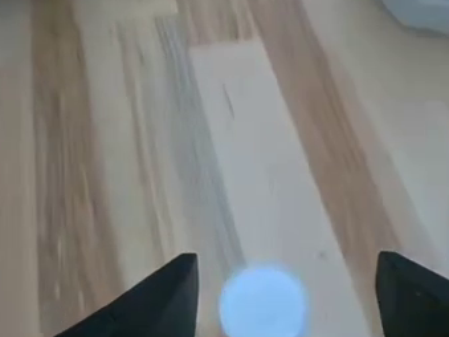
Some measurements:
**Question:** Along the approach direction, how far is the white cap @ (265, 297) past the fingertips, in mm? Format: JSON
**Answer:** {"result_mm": 5}

